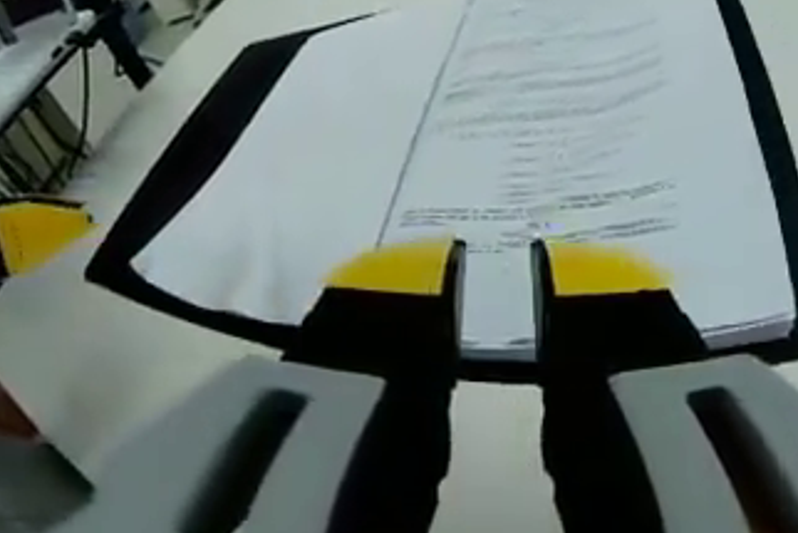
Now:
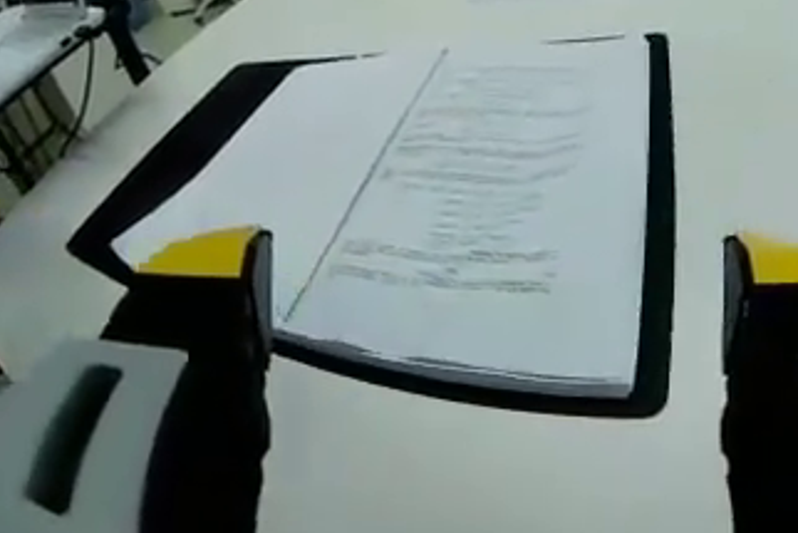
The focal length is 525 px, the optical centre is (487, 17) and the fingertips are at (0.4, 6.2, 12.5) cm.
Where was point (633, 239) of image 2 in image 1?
[750, 155]
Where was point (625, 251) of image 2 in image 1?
[747, 168]
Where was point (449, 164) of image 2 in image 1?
[510, 104]
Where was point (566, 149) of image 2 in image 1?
[642, 68]
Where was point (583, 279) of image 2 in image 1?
[708, 207]
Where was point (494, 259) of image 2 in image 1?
[592, 202]
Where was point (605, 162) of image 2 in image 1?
[691, 75]
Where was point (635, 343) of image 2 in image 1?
[788, 270]
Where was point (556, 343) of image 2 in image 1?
[699, 285]
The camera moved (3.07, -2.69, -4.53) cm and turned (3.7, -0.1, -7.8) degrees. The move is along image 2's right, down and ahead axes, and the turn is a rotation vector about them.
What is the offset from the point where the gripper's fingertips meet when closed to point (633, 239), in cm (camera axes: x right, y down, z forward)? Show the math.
Same point in image 1: (750, 155)
Lens distortion: too large to triangulate
Depth by eye ≈ 24.5 cm
Right of the camera ≈ 7.5 cm
Down from the camera ≈ 11.4 cm
From the fingertips = (right, down, depth) − fingertips = (7.5, 11.4, 24.5) − (0.4, 6.2, 12.5) = (7.1, 5.2, 12.0) cm
Is that point where the fingertips would close? no
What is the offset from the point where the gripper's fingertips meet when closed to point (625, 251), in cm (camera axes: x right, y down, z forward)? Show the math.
Same point in image 1: (747, 168)
Lens distortion: too large to triangulate
Depth by eye ≈ 23.9 cm
Right of the camera ≈ 7.0 cm
Down from the camera ≈ 11.8 cm
From the fingertips = (right, down, depth) − fingertips = (7.0, 11.8, 23.9) − (0.4, 6.2, 12.5) = (6.6, 5.6, 11.4) cm
Is that point where the fingertips would close? no
